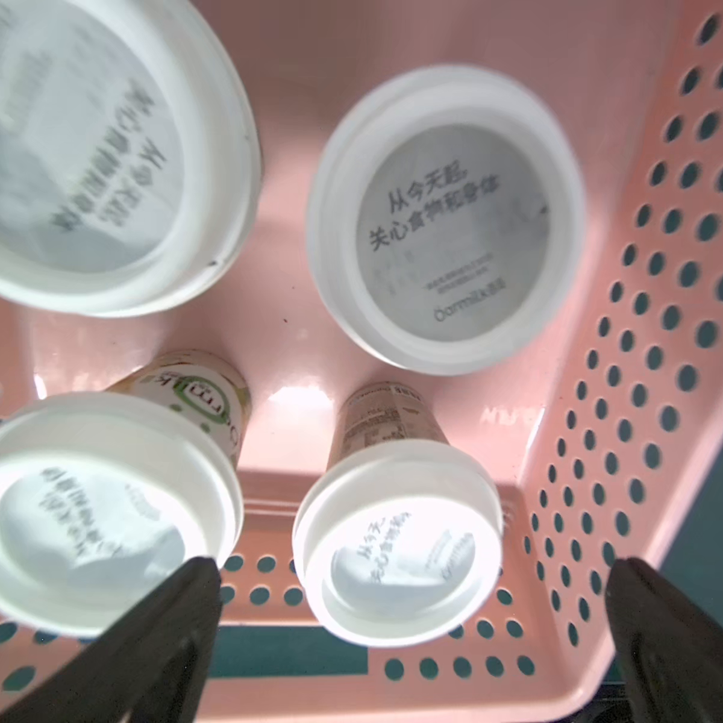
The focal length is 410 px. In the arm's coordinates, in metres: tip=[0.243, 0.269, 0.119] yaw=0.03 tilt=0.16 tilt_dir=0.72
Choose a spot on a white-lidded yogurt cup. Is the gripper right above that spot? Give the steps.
White-lidded yogurt cup: at (396, 538)
Going straight down, the gripper lands at: (398, 501)
Offset right in the image ≈ 0.000 m
Offset up in the image ≈ -0.014 m
Image right, in the arm's axes = (cos(yaw), sin(yaw)) = (cos(0.03), sin(0.03)) = (1.000, 0.030)
Image up, in the arm's axes = (-sin(yaw), cos(yaw)) = (-0.030, 1.000)
Move = offset right · image right + offset up · image up = 0.000 · (1.000, 0.030) + (-0.014) · (-0.030, 1.000) = (0.000, -0.014) m
Goal = tip + move = (0.243, 0.269) + (0.000, -0.014) = (0.243, 0.255) m
Distance to move = √(0.000² + (-0.014)²) = 0.014 m
Lined up (within 0.02 m)? 0.014 < 0.02, so yes
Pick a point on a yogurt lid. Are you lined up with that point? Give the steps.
Yogurt lid: at (99, 493)
Going straight down, the gripper lands at: (398, 501)
Offset right in the image ≈ -0.086 m
Offset up in the image ≈ 0.005 m
Image right, in the arm's axes = (cos(yaw), sin(yaw)) = (cos(0.03), sin(0.03)) = (1.000, 0.030)
Image up, in the arm's axes = (-sin(yaw), cos(yaw)) = (-0.030, 1.000)
Move = offset right · image right + offset up · image up = -0.086 · (1.000, 0.030) + 0.005 · (-0.030, 1.000) = (-0.086, 0.002) m
Goal = tip + move = (0.243, 0.269) + (-0.086, 0.002) = (0.157, 0.271) m
Distance to move = √((-0.086)² + 0.002²) = 0.086 m
Lined up (within 0.02 m)? 0.086 ≥ 0.02, so no
